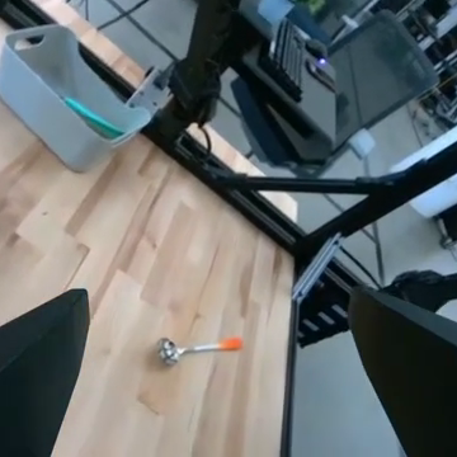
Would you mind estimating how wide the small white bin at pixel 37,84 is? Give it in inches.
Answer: 8.2 in.
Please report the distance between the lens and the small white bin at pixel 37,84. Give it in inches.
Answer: 20.5 in.
